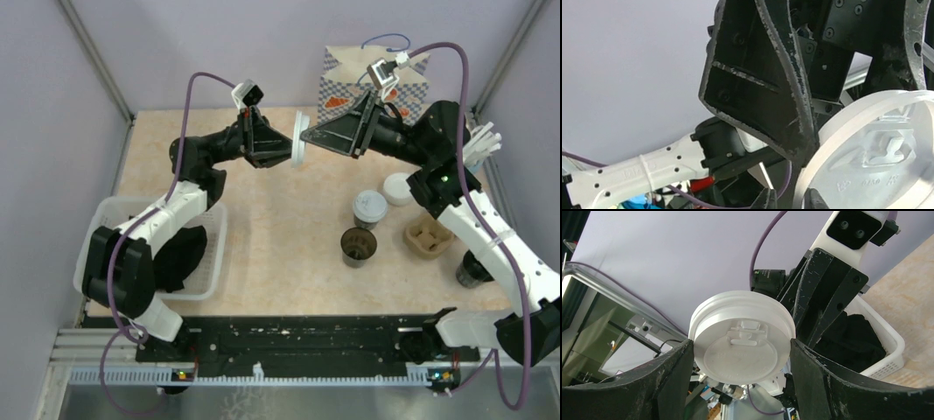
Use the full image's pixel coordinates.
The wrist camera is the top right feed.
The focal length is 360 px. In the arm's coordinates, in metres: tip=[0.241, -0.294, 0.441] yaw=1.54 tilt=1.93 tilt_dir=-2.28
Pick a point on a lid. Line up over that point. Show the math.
Lid: pixel (896, 158)
Where the gripper would land: (789, 196)
Offset right in the picture ≈ 0.006 m
Offset up in the picture ≈ 0.018 m
Picture right, in the arm's axes = (cos(yaw), sin(yaw)) = (cos(1.54), sin(1.54)) = (0.031, 1.000)
Picture up, in the arm's axes = (-sin(yaw), cos(yaw)) = (-1.000, 0.031)
Move = offset right · picture right + offset up · picture up = 0.006 · (0.031, 1.000) + 0.018 · (-1.000, 0.031) = (-0.018, 0.007) m
Target = tip + move = (0.241, -0.294) + (-0.018, 0.007) = (0.223, -0.287) m
Length of the move = √((-0.018)² + 0.007²) = 0.019 m
Already lined up (within 0.02 m)? 0.019 < 0.02, so yes
